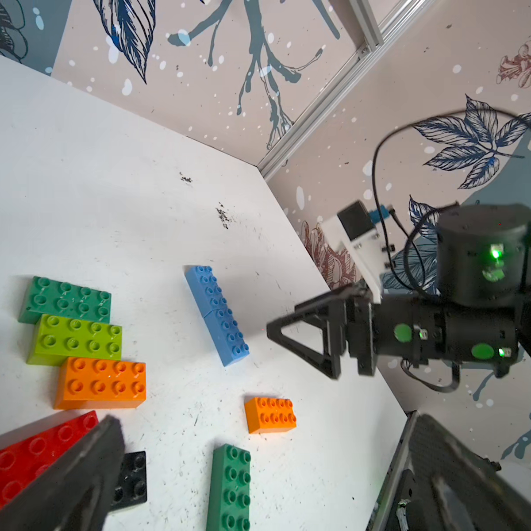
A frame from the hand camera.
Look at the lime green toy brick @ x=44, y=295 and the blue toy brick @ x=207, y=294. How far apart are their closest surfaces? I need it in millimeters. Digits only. 124
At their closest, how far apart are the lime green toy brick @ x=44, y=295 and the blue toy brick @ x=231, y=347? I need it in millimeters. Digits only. 126
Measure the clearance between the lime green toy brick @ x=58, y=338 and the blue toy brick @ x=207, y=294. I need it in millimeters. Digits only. 124
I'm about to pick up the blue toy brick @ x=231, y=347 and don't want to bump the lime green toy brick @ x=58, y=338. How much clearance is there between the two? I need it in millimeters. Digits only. 123
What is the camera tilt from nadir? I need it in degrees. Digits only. 62
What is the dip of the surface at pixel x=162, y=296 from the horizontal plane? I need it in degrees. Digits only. 0
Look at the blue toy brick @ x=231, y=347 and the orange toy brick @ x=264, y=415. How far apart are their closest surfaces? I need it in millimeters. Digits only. 45
